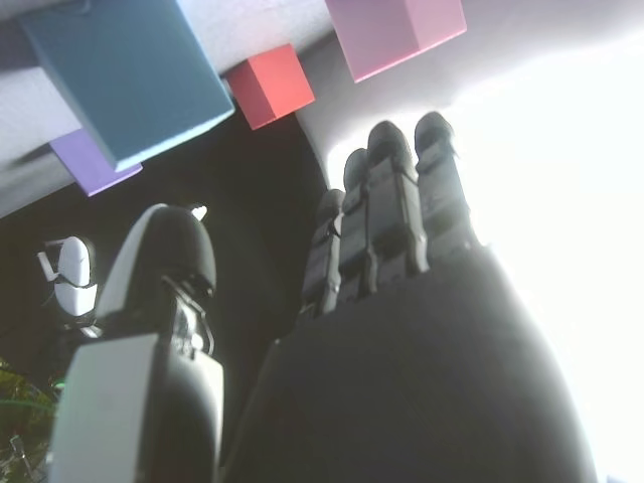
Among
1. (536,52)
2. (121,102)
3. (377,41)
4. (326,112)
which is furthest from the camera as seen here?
(326,112)

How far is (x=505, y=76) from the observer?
0.33m

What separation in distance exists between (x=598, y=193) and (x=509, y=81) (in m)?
0.15

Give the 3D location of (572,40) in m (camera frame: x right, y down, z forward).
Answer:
(0.193, -0.183, 0.275)

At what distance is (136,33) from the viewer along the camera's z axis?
120 mm

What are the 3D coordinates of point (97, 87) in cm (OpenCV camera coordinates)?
(-9.0, -6.2, 11.9)

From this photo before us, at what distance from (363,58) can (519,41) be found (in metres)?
0.17

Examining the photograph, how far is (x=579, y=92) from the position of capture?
0.30 meters

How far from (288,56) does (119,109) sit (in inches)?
11.48

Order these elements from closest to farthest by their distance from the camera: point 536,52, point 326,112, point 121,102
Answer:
1. point 121,102
2. point 536,52
3. point 326,112

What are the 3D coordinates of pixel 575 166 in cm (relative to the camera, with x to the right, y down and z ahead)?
(24.1, -9.5, 34.4)

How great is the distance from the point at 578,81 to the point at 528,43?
55 millimetres

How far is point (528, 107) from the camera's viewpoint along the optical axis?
33.6 cm

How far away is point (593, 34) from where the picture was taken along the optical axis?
0.26 metres

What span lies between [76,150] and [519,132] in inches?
17.42

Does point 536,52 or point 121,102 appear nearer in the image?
point 121,102

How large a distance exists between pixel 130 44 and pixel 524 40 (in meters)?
0.32

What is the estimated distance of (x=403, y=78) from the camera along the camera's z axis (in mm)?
419

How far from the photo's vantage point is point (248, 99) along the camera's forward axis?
14.67 inches

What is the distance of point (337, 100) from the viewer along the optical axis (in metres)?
0.52

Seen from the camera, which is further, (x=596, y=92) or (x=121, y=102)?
(x=596, y=92)

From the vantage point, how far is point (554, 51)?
0.29m
